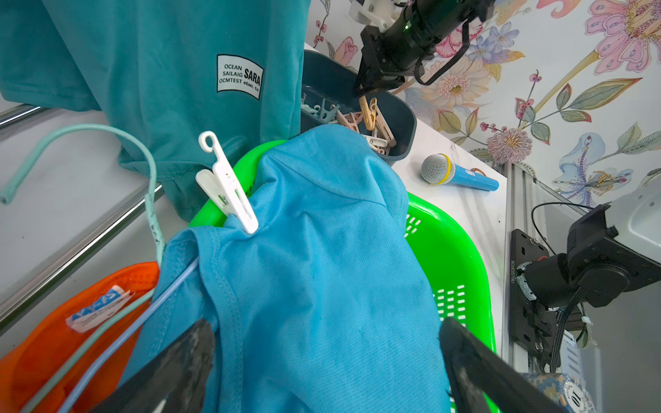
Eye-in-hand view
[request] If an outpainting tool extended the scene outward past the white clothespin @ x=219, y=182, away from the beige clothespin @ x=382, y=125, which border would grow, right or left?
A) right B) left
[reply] B
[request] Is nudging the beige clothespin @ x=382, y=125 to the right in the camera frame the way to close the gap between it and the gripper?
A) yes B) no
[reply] B
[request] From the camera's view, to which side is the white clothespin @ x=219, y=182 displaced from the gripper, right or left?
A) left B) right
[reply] A
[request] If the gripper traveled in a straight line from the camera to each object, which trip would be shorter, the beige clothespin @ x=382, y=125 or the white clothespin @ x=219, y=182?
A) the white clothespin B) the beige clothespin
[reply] A
